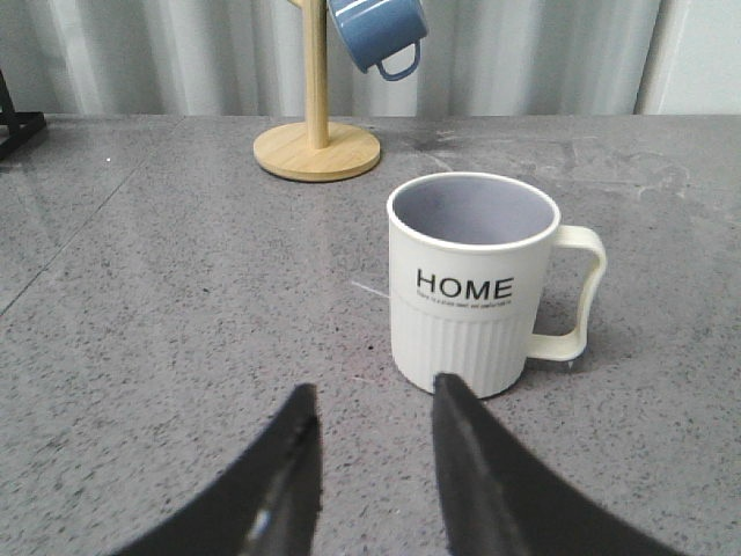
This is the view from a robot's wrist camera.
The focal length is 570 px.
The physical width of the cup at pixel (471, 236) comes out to 10.4 centimeters.
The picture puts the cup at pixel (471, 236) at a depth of 32.7 centimeters.
